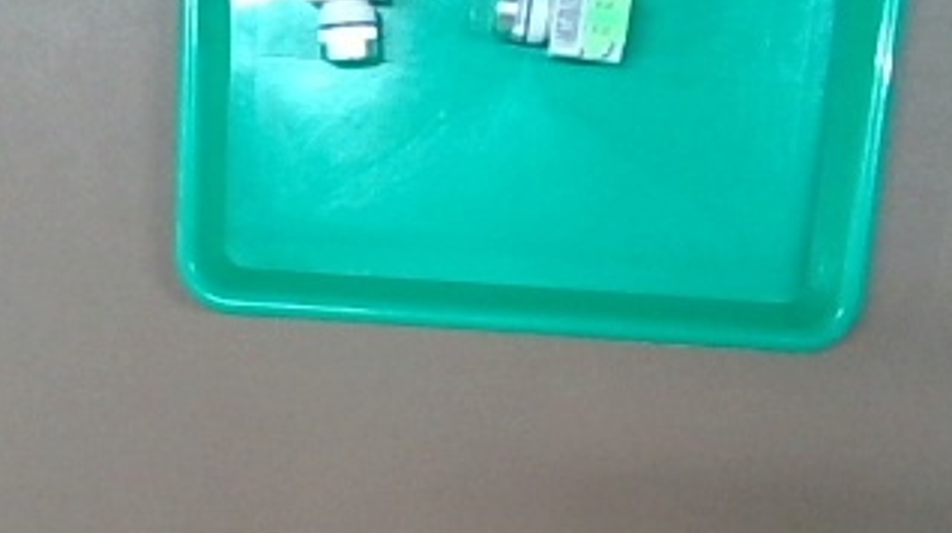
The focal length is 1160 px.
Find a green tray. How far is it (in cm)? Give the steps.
Position in the image: (681, 193)
Endpoints: (181, 38), (889, 77)
Size in pixels = sqrt((889 - 181)^2 + (77 - 38)^2) = 709 px
True size: about 33.6 cm
Distance from the camera = focal length * true size / size in pixels = 1160 * 33.6 / 709 = 55.0 cm
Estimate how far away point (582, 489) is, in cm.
61.6
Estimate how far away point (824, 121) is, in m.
0.57
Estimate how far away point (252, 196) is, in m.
0.59
